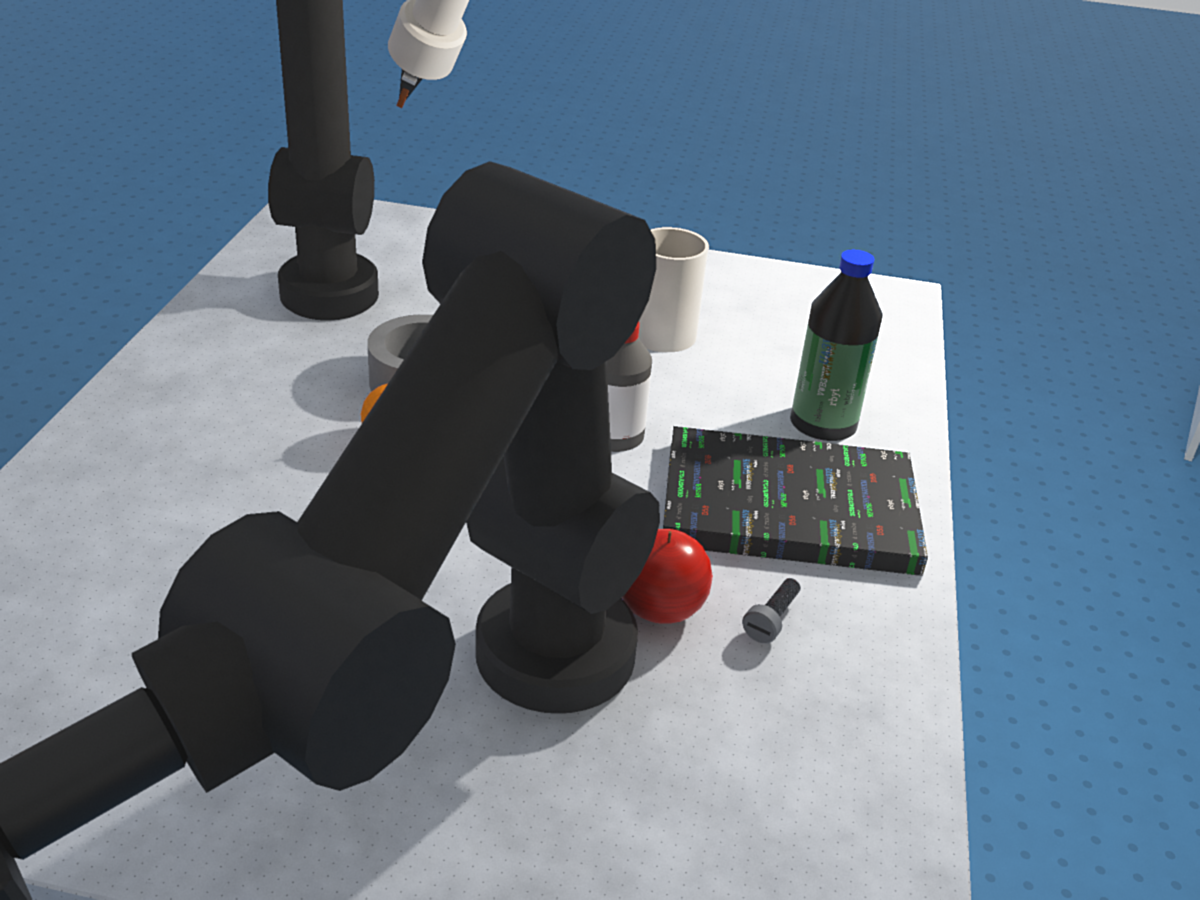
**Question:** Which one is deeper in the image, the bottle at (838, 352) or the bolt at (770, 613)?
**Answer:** the bottle

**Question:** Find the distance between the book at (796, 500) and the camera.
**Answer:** ~112.1 cm

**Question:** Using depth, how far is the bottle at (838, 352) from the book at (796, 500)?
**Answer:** ~15.6 cm

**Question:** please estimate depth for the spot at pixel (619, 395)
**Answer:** ~116.1 cm

